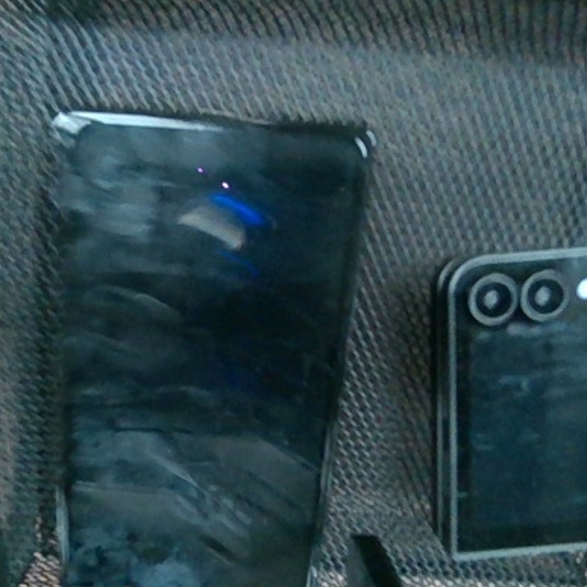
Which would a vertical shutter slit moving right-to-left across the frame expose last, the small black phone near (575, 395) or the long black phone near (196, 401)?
the long black phone

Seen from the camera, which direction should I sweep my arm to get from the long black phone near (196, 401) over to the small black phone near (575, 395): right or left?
right

